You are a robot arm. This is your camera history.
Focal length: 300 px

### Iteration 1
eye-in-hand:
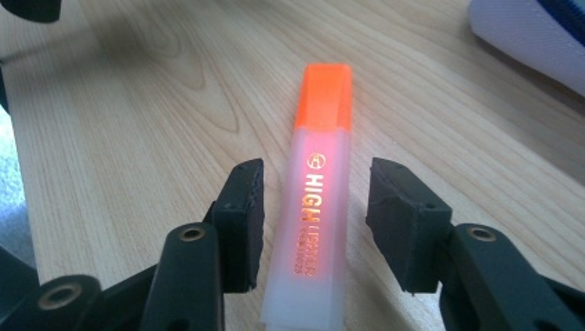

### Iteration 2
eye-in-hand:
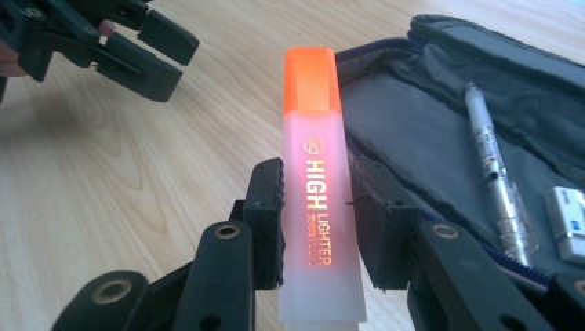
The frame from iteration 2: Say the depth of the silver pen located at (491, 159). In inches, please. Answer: About 7.4 in from the camera.
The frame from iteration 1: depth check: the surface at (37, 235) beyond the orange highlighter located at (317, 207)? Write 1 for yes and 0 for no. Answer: 1

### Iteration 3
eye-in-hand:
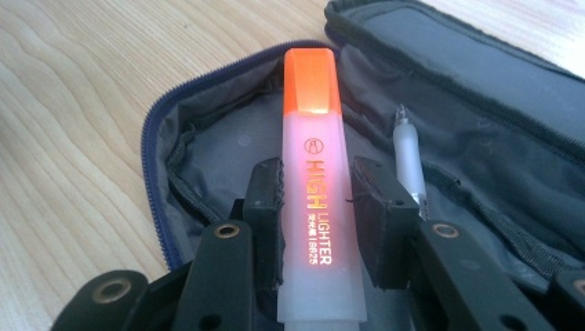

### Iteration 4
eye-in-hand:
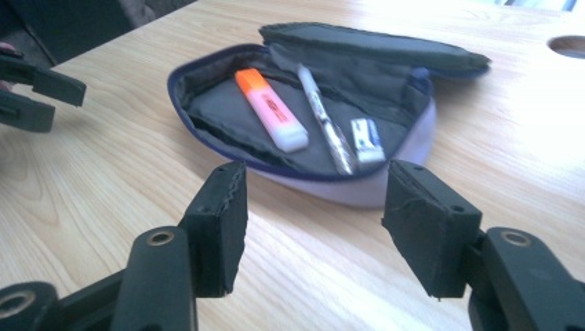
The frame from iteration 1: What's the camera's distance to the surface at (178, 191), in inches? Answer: Close to 5.2 in.
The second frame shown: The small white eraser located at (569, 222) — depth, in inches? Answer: About 6.4 in from the camera.
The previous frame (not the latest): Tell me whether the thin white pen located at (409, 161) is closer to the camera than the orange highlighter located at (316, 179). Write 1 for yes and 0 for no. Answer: 0
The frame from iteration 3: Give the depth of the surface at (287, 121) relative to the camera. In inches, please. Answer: 4.5 in.
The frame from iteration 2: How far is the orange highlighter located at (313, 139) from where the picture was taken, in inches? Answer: Depth: 4.1 in.
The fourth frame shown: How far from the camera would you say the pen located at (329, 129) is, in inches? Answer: The pen located at (329, 129) sits about 9.1 in away.
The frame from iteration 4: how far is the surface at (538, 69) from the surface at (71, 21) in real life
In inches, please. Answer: I get 49.7 in.
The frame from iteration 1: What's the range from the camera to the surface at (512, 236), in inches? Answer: Estimated at 4.2 in.
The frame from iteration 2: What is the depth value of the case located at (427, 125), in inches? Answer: 8.7 in.
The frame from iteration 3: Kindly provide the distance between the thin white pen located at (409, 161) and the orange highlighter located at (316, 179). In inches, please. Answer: approx 2.7 in
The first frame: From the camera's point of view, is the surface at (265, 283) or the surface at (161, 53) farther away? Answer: Looks like the surface at (161, 53).
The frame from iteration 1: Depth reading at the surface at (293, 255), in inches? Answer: 3.8 in or so.
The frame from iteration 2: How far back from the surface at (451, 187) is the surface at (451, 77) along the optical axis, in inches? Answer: Around 2.2 in, I think.
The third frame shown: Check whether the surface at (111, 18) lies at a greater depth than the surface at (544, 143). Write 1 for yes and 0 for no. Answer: 1
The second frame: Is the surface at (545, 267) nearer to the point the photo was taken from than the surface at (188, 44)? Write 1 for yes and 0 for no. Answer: 1
